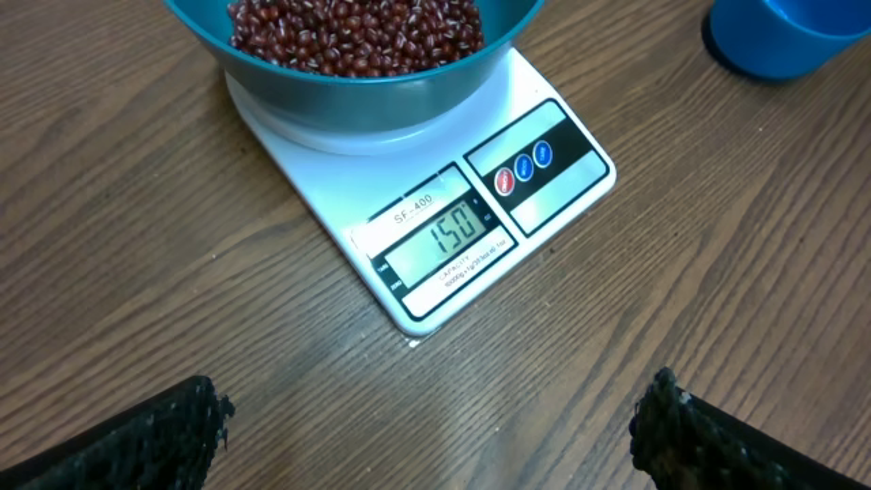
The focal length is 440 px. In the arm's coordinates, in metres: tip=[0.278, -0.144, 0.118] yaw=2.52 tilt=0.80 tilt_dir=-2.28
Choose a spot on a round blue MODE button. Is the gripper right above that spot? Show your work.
Round blue MODE button: pixel (542, 154)
Where the gripper would land: (412, 402)
Error right in the picture ~ 0.067 m
Error up in the picture ~ 0.129 m
Picture right, in the arm's axes = (cos(yaw), sin(yaw)) = (cos(2.52), sin(2.52)) = (-0.813, 0.582)
Picture up, in the arm's axes = (-sin(yaw), cos(yaw)) = (-0.582, -0.813)
Move = error right * picture right + error up * picture up = 0.067 * (-0.813, 0.582) + 0.129 * (-0.582, -0.813) = (-0.130, -0.066) m
Target = tip + move = (0.278, -0.144) + (-0.130, -0.066) = (0.148, -0.210) m
Distance to move = sqrt((-0.130)**2 + (-0.066)**2) = 0.146 m
Lined up (within 0.02 m)? 0.146 >= 0.02, so no
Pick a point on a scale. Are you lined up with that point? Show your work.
Scale: pixel (440, 198)
Where the gripper would land: (412, 402)
Error right in the picture ~ 0.011 m
Error up in the picture ~ 0.099 m
Picture right, in the arm's axes = (cos(yaw), sin(yaw)) = (cos(2.52), sin(2.52)) = (-0.813, 0.582)
Picture up, in the arm's axes = (-sin(yaw), cos(yaw)) = (-0.582, -0.813)
Move = error right * picture right + error up * picture up = 0.011 * (-0.813, 0.582) + 0.099 * (-0.582, -0.813) = (-0.067, -0.074) m
Target = tip + move = (0.278, -0.144) + (-0.067, -0.074) = (0.211, -0.218) m
Distance to move = sqrt((-0.067)**2 + (-0.074)**2) = 0.100 m
Lined up (within 0.02 m)? 0.100 >= 0.02, so no
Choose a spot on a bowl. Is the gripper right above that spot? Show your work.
Bowl: pixel (331, 102)
Where the gripper would land: (412, 402)
Error right in the picture ~ -0.037 m
Error up in the picture ~ 0.104 m
Picture right, in the arm's axes = (cos(yaw), sin(yaw)) = (cos(2.52), sin(2.52)) = (-0.813, 0.582)
Picture up, in the arm's axes = (-sin(yaw), cos(yaw)) = (-0.582, -0.813)
Move = error right * picture right + error up * picture up = -0.037 * (-0.813, 0.582) + 0.104 * (-0.582, -0.813) = (-0.030, -0.106) m
Target = tip + move = (0.278, -0.144) + (-0.030, -0.106) = (0.248, -0.250) m
Distance to move = sqrt((-0.030)**2 + (-0.106)**2) = 0.110 m
Lined up (within 0.02 m)? 0.110 >= 0.02, so no
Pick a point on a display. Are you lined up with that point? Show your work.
Display: pixel (455, 229)
Where the gripper would land: (412, 402)
Error right in the picture ~ 0.019 m
Error up in the picture ~ 0.084 m
Picture right, in the arm's axes = (cos(yaw), sin(yaw)) = (cos(2.52), sin(2.52)) = (-0.813, 0.582)
Picture up, in the arm's axes = (-sin(yaw), cos(yaw)) = (-0.582, -0.813)
Move = error right * picture right + error up * picture up = 0.019 * (-0.813, 0.582) + 0.084 * (-0.582, -0.813) = (-0.064, -0.057) m
Target = tip + move = (0.278, -0.144) + (-0.064, -0.057) = (0.214, -0.201) m
Distance to move = sqrt((-0.064)**2 + (-0.057)**2) = 0.086 m
Lined up (within 0.02 m)? 0.086 >= 0.02, so no
